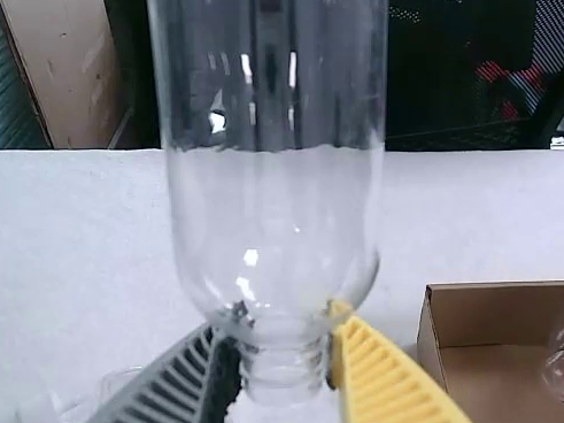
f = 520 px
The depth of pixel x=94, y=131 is 155.1 cm.
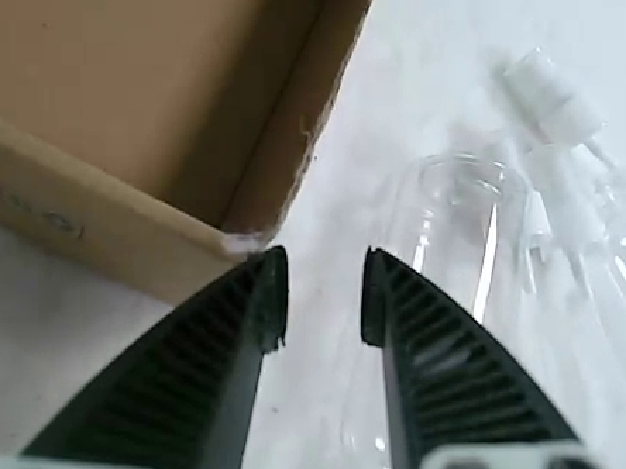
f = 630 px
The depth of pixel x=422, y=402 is 9.5 cm.
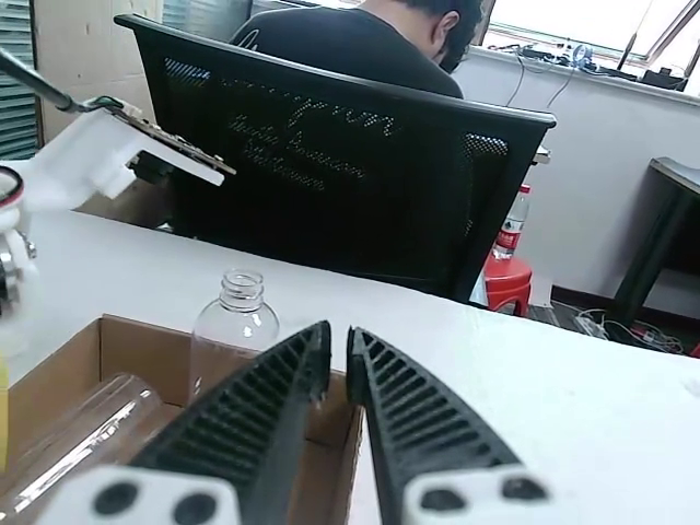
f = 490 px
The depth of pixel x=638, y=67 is 204.5 cm.
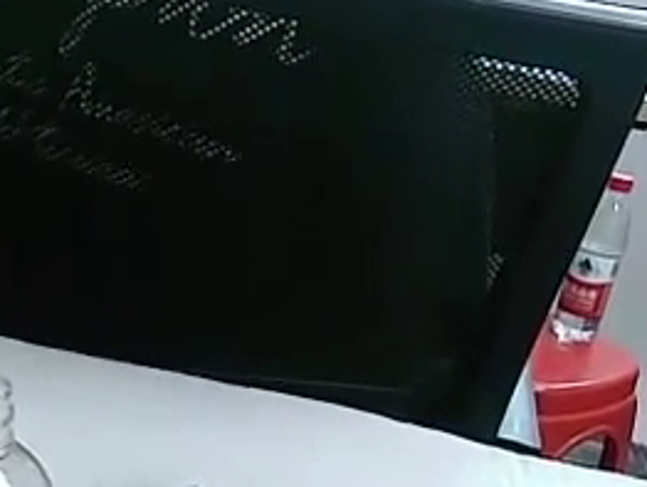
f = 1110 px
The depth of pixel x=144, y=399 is 44.1 cm.
